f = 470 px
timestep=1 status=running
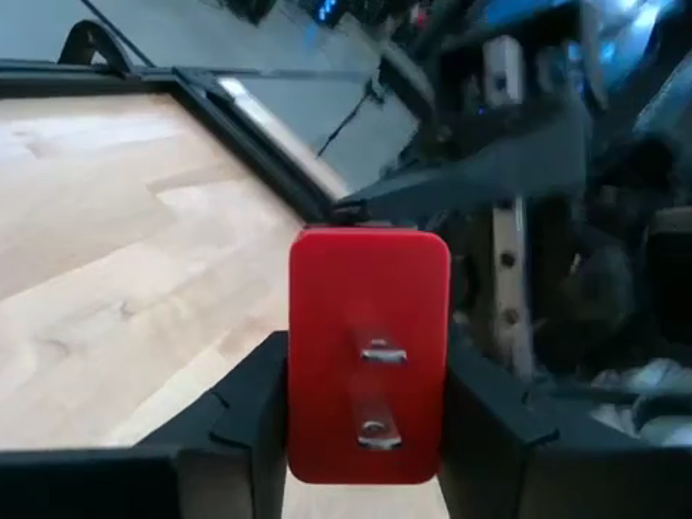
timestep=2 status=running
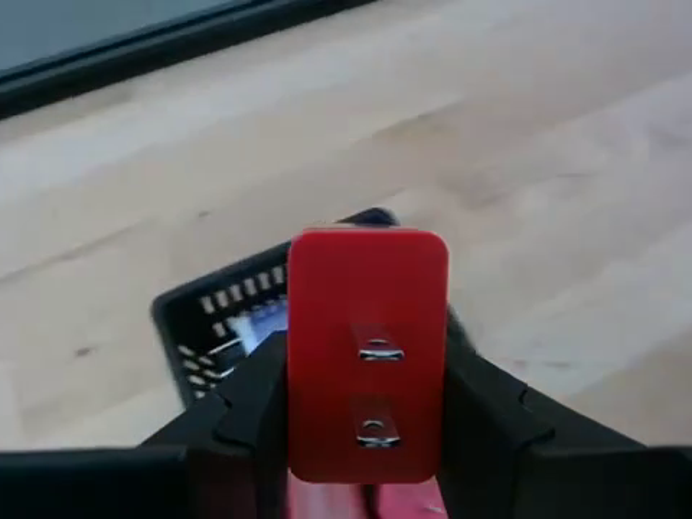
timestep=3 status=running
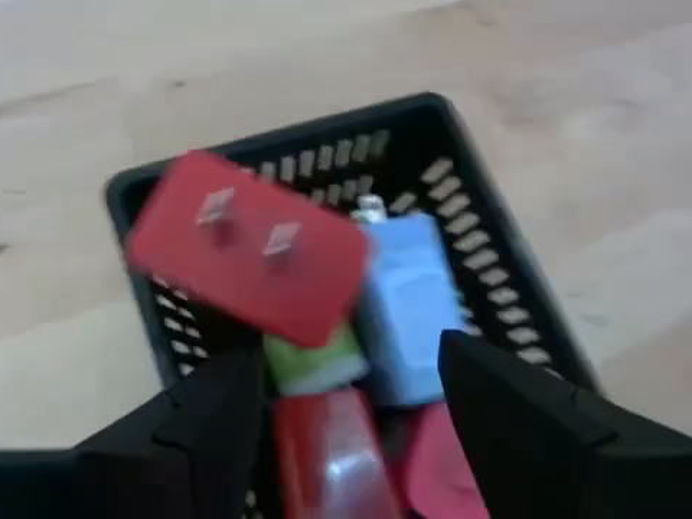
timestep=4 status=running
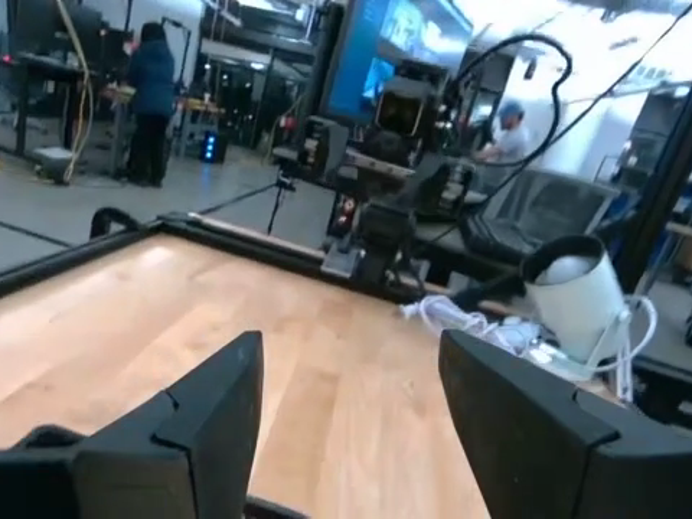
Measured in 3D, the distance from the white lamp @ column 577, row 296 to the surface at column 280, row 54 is 488.1 centimetres.
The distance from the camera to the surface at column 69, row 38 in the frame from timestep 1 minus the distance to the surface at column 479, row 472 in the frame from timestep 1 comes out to 37.2 centimetres.
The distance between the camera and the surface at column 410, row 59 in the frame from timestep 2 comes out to 33.4 centimetres.
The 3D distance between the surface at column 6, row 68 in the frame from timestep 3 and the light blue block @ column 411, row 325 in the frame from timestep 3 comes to 19.4 centimetres.
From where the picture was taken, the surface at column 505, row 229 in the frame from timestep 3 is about 15.5 centimetres away.
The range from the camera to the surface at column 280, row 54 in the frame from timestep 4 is 486.9 centimetres.
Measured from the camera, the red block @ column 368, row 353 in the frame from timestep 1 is 8.4 centimetres away.
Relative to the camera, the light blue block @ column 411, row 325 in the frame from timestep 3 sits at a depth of 14.3 centimetres.
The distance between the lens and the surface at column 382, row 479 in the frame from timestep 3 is 11.6 centimetres.
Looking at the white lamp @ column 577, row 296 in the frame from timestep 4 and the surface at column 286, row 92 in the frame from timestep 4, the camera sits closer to the white lamp @ column 577, row 296 in the frame from timestep 4.
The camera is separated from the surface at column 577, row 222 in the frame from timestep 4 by 188.5 centimetres.
